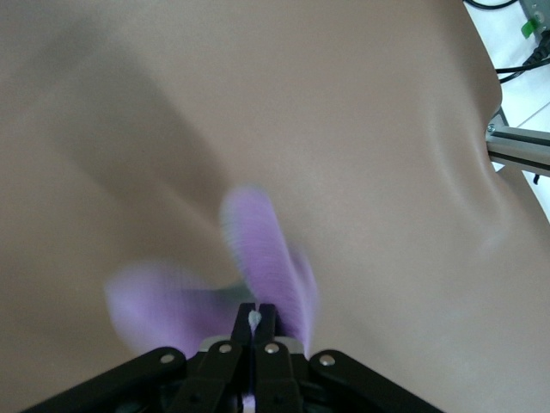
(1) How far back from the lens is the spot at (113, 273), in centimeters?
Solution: 45.0 centimeters from the camera.
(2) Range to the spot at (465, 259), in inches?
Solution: Maybe 21.6 inches.
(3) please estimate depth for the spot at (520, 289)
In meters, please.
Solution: About 0.595 meters from the camera.
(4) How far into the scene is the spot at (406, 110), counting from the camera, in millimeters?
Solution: Around 447 millimeters.
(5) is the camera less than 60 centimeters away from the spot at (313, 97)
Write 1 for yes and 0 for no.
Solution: 1
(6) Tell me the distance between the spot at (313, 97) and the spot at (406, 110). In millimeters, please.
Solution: Best guess: 132 millimeters.
